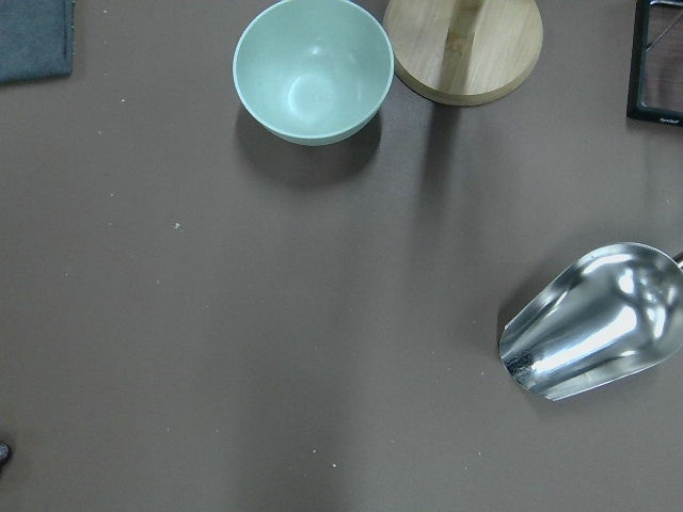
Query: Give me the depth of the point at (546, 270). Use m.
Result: Roughly 0.427 meters.
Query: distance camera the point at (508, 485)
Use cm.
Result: About 39.3 centimeters from the camera.
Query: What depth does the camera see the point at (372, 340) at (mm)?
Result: Roughly 420 millimeters.
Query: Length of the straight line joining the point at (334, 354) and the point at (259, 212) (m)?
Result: Approximately 0.143 meters.
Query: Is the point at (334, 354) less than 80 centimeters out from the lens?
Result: yep
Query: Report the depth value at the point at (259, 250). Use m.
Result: Around 0.439 meters.
